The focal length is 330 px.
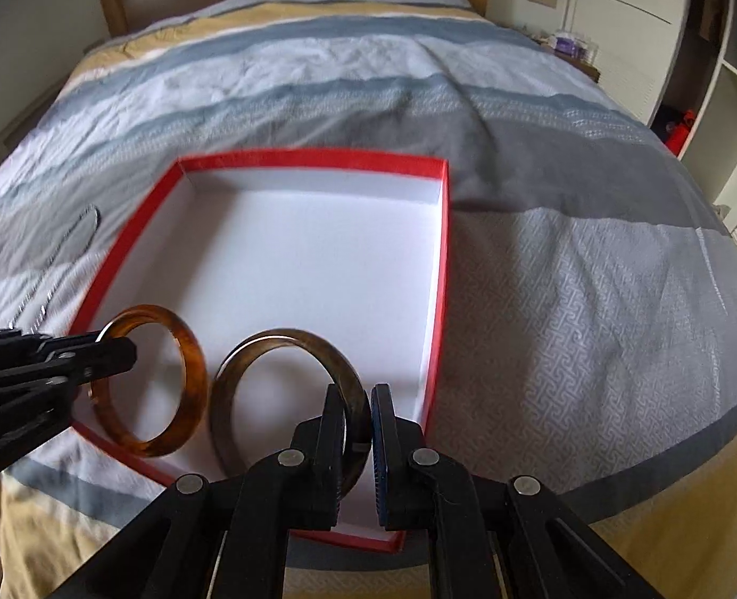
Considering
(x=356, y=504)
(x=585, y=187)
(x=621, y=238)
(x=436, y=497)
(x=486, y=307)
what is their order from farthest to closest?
(x=585, y=187)
(x=621, y=238)
(x=486, y=307)
(x=356, y=504)
(x=436, y=497)

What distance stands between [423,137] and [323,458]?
269mm

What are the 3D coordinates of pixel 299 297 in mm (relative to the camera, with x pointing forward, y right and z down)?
(184, -39, -1)

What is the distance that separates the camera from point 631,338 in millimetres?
157

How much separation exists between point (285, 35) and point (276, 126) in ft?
1.777

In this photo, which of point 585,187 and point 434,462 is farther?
point 585,187

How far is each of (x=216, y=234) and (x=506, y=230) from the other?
0.654ft

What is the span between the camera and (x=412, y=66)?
37.6cm

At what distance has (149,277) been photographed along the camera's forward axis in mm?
195

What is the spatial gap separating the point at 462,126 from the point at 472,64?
10.59 inches

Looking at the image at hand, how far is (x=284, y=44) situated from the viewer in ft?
1.670

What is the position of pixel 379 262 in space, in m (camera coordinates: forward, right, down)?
(0.193, 0.007, -0.022)

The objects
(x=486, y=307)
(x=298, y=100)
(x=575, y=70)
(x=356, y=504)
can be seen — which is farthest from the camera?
(x=575, y=70)

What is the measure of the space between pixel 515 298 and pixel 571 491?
0.111m

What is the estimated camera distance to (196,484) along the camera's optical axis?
6.0 cm

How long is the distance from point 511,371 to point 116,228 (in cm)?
32.2

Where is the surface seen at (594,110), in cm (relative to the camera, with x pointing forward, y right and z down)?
(33.5, 33.1, -27.8)

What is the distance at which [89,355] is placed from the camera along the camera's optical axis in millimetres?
110

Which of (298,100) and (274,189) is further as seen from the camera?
(298,100)

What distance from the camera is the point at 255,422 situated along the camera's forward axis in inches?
5.71

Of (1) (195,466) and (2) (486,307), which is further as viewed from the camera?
(2) (486,307)

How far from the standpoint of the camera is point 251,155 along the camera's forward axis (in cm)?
20.0

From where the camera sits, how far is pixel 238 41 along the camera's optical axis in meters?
0.588
